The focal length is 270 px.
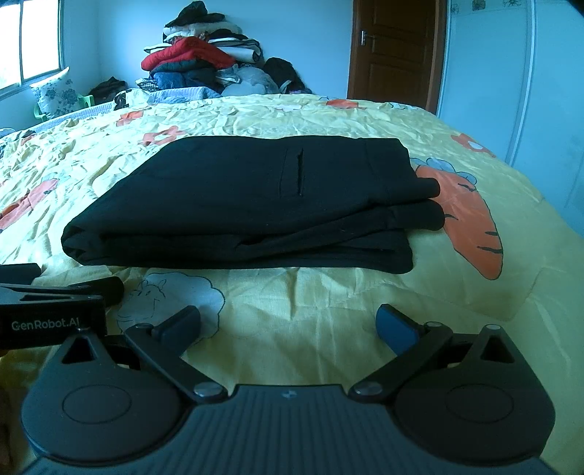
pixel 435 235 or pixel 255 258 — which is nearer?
pixel 255 258

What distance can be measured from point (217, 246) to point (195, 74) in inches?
78.01

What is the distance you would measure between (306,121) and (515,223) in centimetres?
39.1

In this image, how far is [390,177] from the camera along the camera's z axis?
0.654 feet

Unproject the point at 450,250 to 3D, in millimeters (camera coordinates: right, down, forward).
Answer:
(127, 3, 191)

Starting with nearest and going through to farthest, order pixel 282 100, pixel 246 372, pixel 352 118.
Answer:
pixel 246 372
pixel 352 118
pixel 282 100

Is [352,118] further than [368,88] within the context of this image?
No

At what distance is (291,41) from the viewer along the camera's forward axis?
197.9 centimetres

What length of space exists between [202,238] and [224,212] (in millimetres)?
23

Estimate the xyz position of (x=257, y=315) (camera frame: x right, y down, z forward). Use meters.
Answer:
(-0.020, 0.040, 0.151)

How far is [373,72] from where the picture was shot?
206.3 centimetres

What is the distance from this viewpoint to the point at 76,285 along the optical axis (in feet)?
0.405

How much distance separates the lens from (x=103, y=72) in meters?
2.055

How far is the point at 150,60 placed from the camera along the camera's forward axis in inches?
62.53

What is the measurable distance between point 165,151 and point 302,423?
349 millimetres

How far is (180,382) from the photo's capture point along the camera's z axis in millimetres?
57

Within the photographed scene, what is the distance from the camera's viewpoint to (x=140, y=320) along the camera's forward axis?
0.145 meters
